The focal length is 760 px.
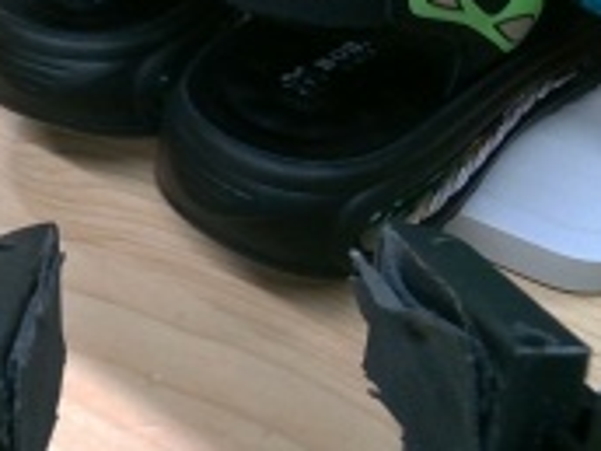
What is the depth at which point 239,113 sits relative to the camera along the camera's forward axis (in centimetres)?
17.5

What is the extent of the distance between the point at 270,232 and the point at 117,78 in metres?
0.062

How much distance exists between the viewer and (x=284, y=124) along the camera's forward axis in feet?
0.569

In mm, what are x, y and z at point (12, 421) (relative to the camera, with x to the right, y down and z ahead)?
(-27, 18, 67)

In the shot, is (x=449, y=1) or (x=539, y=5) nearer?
(x=449, y=1)

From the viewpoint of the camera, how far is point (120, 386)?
18.1cm

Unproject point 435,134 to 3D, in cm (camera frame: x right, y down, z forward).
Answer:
(2.8, -2.0, 17.7)

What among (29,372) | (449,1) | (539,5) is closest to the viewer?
(29,372)

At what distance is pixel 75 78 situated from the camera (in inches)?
7.55

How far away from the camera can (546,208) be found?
206mm

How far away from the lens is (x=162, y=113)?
0.200m

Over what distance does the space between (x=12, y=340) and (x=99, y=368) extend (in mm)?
118

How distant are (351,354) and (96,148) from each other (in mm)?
102

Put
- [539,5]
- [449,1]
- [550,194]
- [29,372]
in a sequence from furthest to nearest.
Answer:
1. [550,194]
2. [539,5]
3. [449,1]
4. [29,372]

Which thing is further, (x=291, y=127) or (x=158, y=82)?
(x=158, y=82)

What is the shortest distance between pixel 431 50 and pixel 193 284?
0.082 m

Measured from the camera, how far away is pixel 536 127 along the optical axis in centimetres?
22.4

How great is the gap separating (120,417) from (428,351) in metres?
0.110

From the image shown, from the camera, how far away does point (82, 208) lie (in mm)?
215

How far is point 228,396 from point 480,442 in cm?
10.9

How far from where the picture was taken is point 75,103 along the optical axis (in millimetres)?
194

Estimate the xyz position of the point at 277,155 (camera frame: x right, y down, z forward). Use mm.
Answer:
(-6, -15, 166)
